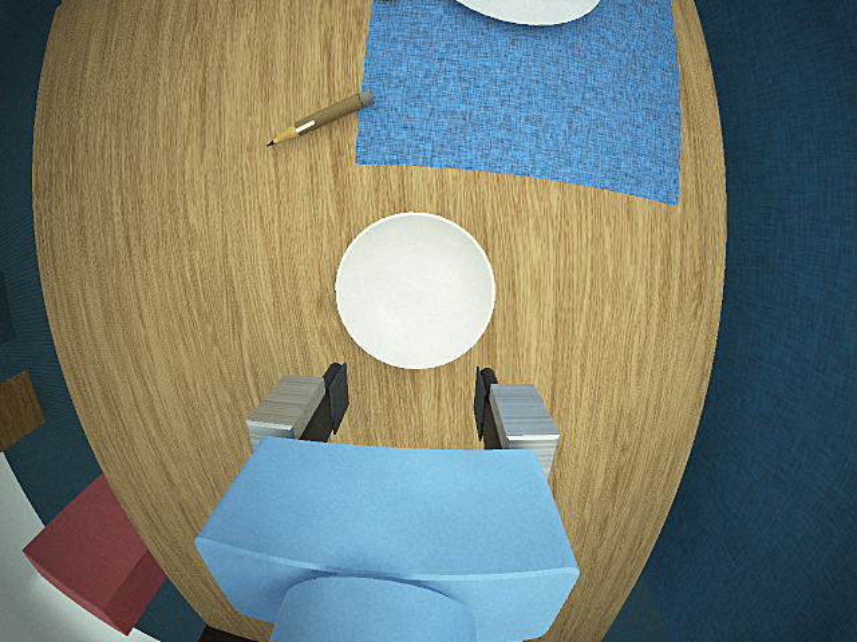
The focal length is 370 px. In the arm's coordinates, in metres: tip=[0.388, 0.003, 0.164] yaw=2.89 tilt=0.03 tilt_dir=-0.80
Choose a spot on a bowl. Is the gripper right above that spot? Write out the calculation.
Bowl: at (415, 290)
Going straight down, the gripper lands at: (430, 291)
Offset right in the picture ≈ -0.016 m
Offset up in the picture ≈ 0.000 m
Picture right, in the arm's axes = (cos(yaw), sin(yaw)) = (cos(2.89), sin(2.89)) = (-0.969, 0.249)
Picture up, in the arm's axes = (-sin(yaw), cos(yaw)) = (-0.249, -0.969)
Move = offset right * picture right + offset up * picture up = -0.016 * (-0.969, 0.249) + 0.000 * (-0.249, -0.969) = (0.016, -0.004) m
Target = tip + move = (0.388, 0.003) + (0.016, -0.004) = (0.404, -0.001) m
Length of the move = sqrt(0.016^2 + (-0.004)^2) = 0.016 m
Lined up (within 0.02 m)? 0.016 < 0.02, so yes
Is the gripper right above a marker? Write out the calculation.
Marker: at (327, 115)
Going straight down, the gripper lands at: (430, 291)
Offset right in the picture ≈ -0.117 m
Offset up in the picture ≈ 0.197 m
Picture right, in the arm's axes = (cos(yaw), sin(yaw)) = (cos(2.89), sin(2.89)) = (-0.969, 0.249)
Picture up, in the arm's axes = (-sin(yaw), cos(yaw)) = (-0.249, -0.969)
Move = offset right * picture right + offset up * picture up = -0.117 * (-0.969, 0.249) + 0.197 * (-0.249, -0.969) = (0.064, -0.220) m
Target = tip + move = (0.388, 0.003) + (0.064, -0.220) = (0.452, -0.217) m
Length of the move = sqrt(0.064^2 + (-0.220)^2) = 0.229 m
Lined up (within 0.02 m)? 0.229 >= 0.02, so no
